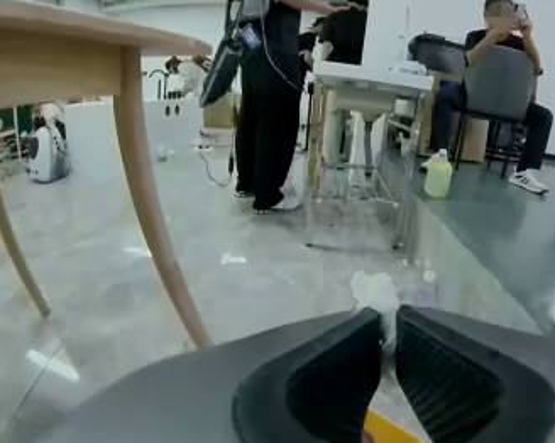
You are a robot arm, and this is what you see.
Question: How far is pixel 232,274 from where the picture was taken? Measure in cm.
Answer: Roughly 104.5 centimeters.

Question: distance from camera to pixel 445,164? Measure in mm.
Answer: Roughly 824 millimeters.

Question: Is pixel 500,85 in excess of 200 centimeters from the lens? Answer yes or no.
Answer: No.

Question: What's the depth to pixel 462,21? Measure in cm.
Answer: Roughly 156.5 centimeters.

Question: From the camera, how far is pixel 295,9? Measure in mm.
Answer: Roughly 1058 millimeters.

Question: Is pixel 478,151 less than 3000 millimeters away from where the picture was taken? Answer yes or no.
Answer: Yes.

